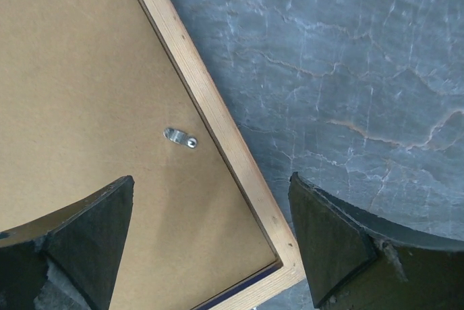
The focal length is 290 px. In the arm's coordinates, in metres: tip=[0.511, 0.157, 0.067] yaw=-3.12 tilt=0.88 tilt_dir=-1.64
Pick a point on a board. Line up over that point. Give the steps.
Board: at (69, 73)
Going straight down, the gripper lands at: (203, 171)
Error right in the image ≈ -0.089 m
Error up in the image ≈ 0.067 m
Image right, in the arm's axes = (cos(yaw), sin(yaw)) = (cos(-3.12), sin(-3.12)) = (-1.000, -0.022)
Image up, in the arm's axes = (-sin(yaw), cos(yaw)) = (0.022, -1.000)
Move = error right · image right + error up · image up = -0.089 · (-1.000, -0.022) + 0.067 · (0.022, -1.000) = (0.090, -0.065) m
Goal = tip + move = (0.511, 0.157) + (0.090, -0.065) = (0.601, 0.092) m
Distance to move = √(0.090² + (-0.065)²) = 0.111 m
Lined up before the move (within 0.02 m)? 0.111 ≥ 0.02, so no
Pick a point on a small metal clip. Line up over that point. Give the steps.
Small metal clip: at (174, 134)
Going straight down, the gripper lands at: (203, 171)
Error right in the image ≈ -0.019 m
Error up in the image ≈ 0.025 m
Image right, in the arm's axes = (cos(yaw), sin(yaw)) = (cos(-3.12), sin(-3.12)) = (-1.000, -0.022)
Image up, in the arm's axes = (-sin(yaw), cos(yaw)) = (0.022, -1.000)
Move = error right · image right + error up · image up = -0.019 · (-1.000, -0.022) + 0.025 · (0.022, -1.000) = (0.020, -0.025) m
Goal = tip + move = (0.511, 0.157) + (0.020, -0.025) = (0.531, 0.132) m
Distance to move = √(0.020² + (-0.025)²) = 0.032 m
Lined up before the move (within 0.02 m)? 0.032 ≥ 0.02, so no
